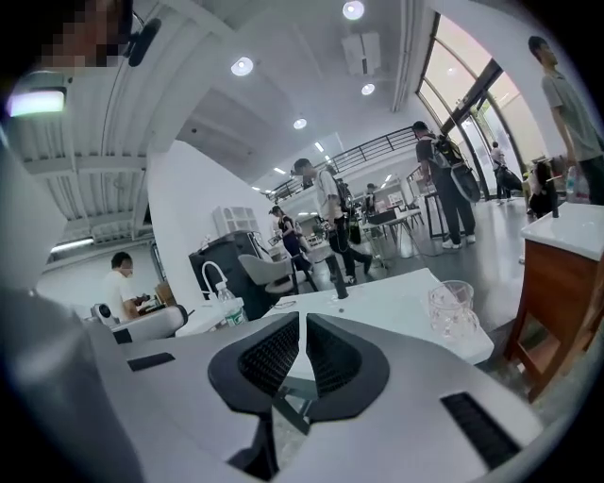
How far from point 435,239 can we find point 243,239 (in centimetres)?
271.2

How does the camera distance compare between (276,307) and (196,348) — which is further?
(276,307)

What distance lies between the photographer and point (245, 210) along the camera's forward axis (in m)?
2.928

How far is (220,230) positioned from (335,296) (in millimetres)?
2510

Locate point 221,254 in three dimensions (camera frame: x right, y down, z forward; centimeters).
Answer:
(-77.3, 10.8, 123.8)

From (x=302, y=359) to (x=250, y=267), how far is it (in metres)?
0.819

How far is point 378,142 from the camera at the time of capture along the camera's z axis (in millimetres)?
4359

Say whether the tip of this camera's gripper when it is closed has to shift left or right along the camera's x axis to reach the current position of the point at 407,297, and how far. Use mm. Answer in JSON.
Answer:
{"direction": "right", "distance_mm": 305}

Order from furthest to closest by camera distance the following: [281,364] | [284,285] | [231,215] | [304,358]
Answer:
[231,215], [284,285], [304,358], [281,364]

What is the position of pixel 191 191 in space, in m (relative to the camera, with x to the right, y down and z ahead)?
(-1.972, -0.916, 2.047)

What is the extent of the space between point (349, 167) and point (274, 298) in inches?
212.82

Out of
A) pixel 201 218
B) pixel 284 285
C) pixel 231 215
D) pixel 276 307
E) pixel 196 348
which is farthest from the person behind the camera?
pixel 231 215

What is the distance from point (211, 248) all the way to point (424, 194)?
9.413 ft

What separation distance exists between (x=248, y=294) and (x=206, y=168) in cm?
286.6

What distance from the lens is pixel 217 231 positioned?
7.826ft

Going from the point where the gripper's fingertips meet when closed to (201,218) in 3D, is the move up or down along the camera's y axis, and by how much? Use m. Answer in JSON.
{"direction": "up", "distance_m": 0.476}

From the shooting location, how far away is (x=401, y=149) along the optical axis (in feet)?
13.524

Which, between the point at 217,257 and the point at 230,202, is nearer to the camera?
the point at 217,257

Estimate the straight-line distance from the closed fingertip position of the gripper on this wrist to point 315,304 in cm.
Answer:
46.6

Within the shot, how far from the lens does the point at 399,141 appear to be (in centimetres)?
407.6

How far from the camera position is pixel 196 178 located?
7.262 ft

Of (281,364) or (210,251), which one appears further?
(210,251)

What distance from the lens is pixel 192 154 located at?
2200 mm

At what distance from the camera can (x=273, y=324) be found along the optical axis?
83 millimetres

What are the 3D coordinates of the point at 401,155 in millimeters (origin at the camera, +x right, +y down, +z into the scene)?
(3691, -3292, 4199)

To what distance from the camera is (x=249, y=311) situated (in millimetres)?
1288

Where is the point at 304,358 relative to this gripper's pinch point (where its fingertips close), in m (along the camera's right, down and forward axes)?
(0.010, 0.220, 0.176)
